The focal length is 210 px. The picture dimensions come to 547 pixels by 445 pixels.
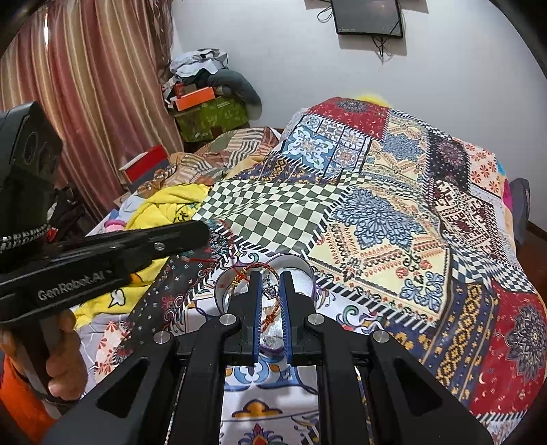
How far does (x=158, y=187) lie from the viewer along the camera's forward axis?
76.4 centimetres

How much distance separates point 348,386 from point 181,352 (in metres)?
0.059

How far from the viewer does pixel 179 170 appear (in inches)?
32.98

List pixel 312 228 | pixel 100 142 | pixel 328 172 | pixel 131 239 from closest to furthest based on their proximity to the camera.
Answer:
pixel 131 239 < pixel 312 228 < pixel 328 172 < pixel 100 142

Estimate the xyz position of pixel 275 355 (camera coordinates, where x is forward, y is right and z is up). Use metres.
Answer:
(0.177, 0.008, -0.124)

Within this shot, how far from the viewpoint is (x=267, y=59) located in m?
1.194

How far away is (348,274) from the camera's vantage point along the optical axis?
21.0 cm

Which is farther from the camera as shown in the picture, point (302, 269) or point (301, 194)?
point (301, 194)

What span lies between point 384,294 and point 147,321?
29.6cm

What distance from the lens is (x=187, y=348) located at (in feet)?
0.216

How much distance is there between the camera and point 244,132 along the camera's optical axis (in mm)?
1026

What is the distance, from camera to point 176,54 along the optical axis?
1.426m

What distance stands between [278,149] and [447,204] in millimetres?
454

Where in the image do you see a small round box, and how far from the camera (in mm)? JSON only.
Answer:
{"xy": [296, 265], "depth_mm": 213}

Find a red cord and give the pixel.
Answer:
[253, 268]

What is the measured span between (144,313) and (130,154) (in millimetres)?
1689

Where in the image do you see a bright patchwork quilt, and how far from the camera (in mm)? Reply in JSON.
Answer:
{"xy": [383, 219], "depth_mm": 238}

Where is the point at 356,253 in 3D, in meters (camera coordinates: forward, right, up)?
(0.220, 0.100, -0.030)

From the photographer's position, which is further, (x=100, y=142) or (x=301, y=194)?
(x=100, y=142)

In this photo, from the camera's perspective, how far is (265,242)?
270 mm

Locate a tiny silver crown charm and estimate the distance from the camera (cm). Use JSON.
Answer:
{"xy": [270, 292], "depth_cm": 20.4}
